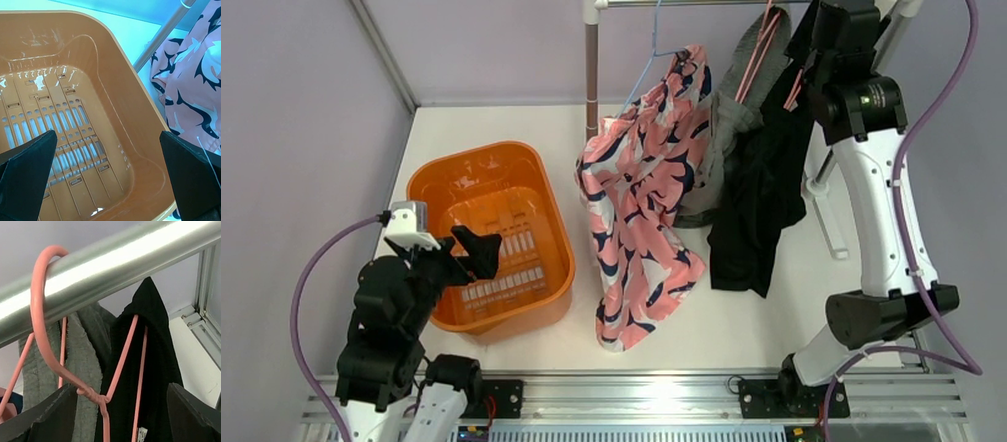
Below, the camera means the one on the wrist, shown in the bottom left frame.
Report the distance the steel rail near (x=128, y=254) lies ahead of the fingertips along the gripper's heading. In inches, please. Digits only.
0.6
